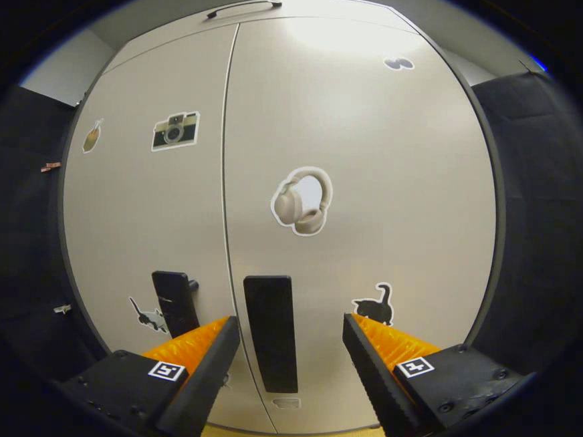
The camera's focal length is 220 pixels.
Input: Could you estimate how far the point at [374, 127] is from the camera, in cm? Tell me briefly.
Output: Looks like 14.8 cm.
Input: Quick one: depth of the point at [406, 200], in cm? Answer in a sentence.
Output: That's 15.0 cm.
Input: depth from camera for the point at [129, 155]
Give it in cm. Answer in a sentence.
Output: Its depth is about 15.8 cm.
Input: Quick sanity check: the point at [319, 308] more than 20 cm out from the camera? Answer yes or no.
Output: no
